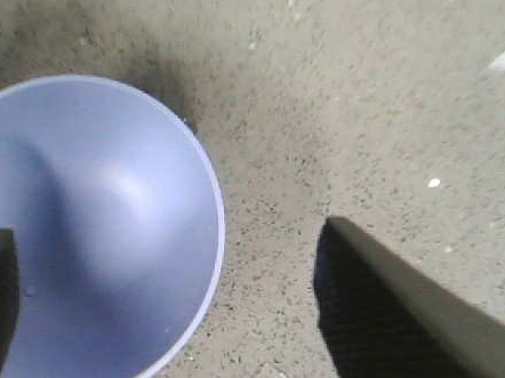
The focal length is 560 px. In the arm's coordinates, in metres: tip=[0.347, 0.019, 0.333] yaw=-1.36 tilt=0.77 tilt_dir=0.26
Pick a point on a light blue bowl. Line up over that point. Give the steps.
Light blue bowl: pixel (98, 227)
Spot straight below the gripper: (189, 310)
Gap right in the image ~ -0.050 m
Gap up in the image ~ 0.049 m
Image right, in the arm's axes = (cos(yaw), sin(yaw)) = (cos(-1.36), sin(-1.36)) = (0.209, -0.978)
Image up, in the arm's axes = (-sin(yaw), cos(yaw)) = (0.978, 0.209)
Move = gap right * image right + gap up * image up = -0.050 * (0.209, -0.978) + 0.049 * (0.978, 0.209) = (0.037, 0.059) m
Target = tip + move = (0.347, 0.019) + (0.037, 0.059) = (0.384, 0.078) m
Distance to move = sqrt(0.037**2 + 0.059**2) = 0.070 m
Lined up already (within 0.02 m)? 0.070 >= 0.02, so no
